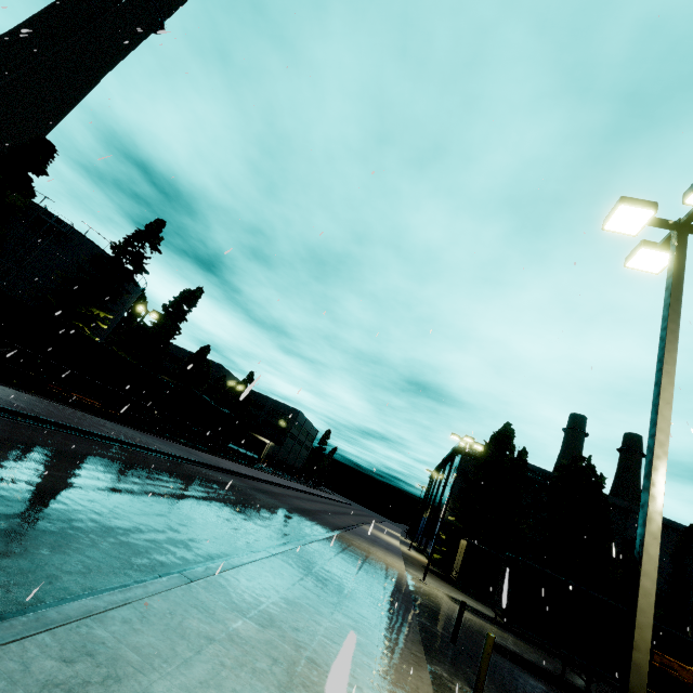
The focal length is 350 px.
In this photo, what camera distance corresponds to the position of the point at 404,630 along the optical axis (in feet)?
33.3

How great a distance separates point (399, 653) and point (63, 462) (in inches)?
445

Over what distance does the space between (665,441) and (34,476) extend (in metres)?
13.3

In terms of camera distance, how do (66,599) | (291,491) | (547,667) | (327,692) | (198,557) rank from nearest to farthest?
(327,692) → (66,599) → (198,557) → (547,667) → (291,491)

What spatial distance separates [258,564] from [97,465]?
770 cm

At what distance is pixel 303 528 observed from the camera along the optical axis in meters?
21.3

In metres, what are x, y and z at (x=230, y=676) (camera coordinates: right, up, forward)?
(-1.55, -4.39, 4.61)

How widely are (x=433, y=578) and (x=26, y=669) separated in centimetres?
3000

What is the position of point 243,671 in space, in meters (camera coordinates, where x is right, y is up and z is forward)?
(-1.44, -4.53, 4.83)

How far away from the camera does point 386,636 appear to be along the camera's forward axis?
896 cm

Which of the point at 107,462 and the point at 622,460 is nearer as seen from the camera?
the point at 107,462

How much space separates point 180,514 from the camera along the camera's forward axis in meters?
11.7

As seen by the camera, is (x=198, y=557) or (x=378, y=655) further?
(x=198, y=557)

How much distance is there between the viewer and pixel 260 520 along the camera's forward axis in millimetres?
17422

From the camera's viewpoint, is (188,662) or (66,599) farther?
(66,599)

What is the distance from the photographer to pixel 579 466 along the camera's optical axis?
29.5 meters

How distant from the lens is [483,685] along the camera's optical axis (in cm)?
856

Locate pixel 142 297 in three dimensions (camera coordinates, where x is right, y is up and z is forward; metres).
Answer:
(-37.44, 9.04, 63.56)

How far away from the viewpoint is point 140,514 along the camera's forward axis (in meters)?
9.86

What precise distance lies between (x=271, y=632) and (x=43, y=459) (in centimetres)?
906

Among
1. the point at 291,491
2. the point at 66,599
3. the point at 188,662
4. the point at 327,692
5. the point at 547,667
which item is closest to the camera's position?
the point at 327,692

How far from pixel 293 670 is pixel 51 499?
264 inches

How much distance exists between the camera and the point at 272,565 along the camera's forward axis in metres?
10.1
